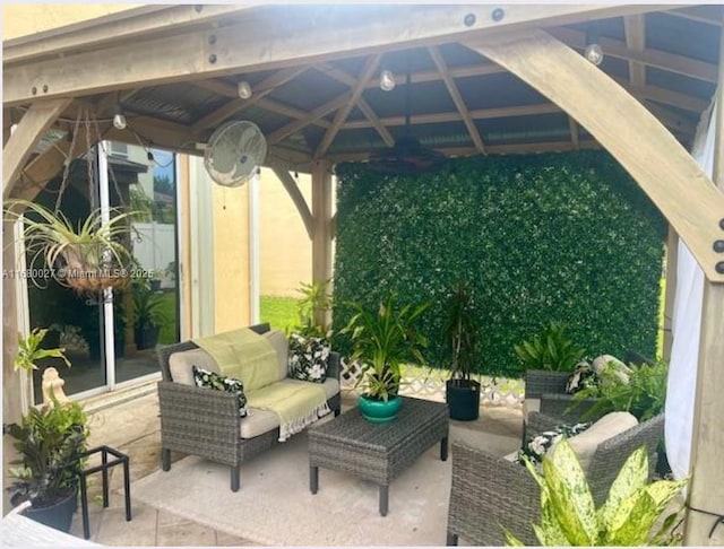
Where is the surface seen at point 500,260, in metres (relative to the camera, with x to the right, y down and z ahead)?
(1.47, -0.15, 5.46)

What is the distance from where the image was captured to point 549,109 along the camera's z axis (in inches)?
177

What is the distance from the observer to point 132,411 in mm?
5047

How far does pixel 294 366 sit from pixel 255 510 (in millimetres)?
1560

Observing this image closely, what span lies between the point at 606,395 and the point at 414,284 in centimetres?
282

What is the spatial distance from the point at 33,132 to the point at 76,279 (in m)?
0.87

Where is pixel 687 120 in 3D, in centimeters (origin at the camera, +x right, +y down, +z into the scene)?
(263, -125, 416)

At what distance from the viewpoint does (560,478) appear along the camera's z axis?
1.71 metres

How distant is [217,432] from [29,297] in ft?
8.90

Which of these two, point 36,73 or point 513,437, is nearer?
point 36,73

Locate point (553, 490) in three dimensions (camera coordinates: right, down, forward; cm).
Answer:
(63, 71, 169)

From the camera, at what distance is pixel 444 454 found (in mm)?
4035

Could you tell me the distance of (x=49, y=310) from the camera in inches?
199

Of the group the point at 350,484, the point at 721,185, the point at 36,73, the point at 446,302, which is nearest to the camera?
the point at 721,185

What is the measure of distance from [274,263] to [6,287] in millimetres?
8427

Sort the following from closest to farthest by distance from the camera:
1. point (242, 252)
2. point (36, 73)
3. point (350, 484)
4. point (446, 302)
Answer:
point (36, 73), point (350, 484), point (446, 302), point (242, 252)

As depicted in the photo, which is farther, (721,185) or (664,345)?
(664,345)

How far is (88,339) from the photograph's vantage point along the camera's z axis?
5.50 meters

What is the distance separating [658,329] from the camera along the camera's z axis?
516 cm

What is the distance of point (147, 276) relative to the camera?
606cm

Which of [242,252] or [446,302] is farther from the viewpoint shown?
[242,252]

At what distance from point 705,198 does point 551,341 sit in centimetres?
308

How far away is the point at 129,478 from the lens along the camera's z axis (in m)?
3.33
